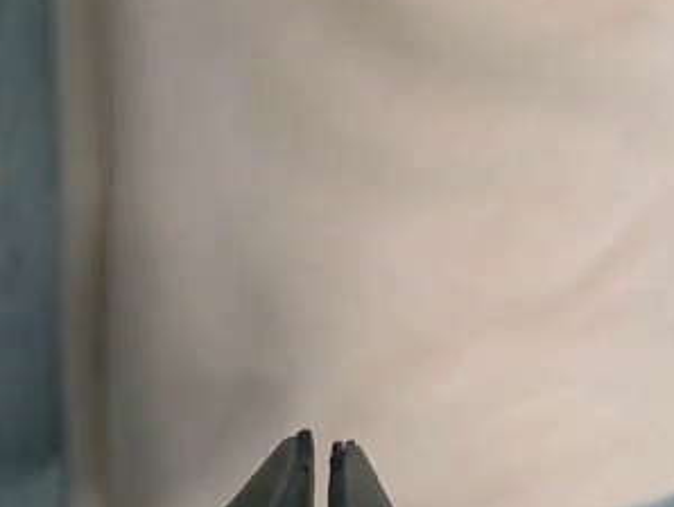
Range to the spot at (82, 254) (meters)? Seen from the camera, the spot at (82, 254) lies at a depth of 0.155 m.
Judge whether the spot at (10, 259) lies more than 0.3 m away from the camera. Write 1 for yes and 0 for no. 0
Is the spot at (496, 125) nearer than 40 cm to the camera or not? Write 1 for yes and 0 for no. 1
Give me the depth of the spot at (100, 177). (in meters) The spot at (100, 177) appears at a camera distance of 0.153 m.
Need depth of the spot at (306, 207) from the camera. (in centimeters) The spot at (306, 207) lies at roughly 18.0 cm from the camera.
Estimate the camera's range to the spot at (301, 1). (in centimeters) The estimated depth of the spot at (301, 1) from the camera is 16.4 cm.
